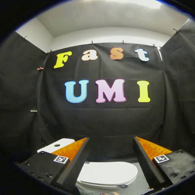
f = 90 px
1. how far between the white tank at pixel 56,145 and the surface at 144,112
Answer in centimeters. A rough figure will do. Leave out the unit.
100
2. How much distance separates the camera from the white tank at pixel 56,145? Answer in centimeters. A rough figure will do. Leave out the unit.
52
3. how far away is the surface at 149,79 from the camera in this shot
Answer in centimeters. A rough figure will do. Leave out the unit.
104
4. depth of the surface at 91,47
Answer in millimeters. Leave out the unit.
1348
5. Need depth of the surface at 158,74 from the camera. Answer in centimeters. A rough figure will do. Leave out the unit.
104
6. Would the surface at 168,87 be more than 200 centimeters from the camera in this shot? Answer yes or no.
No.
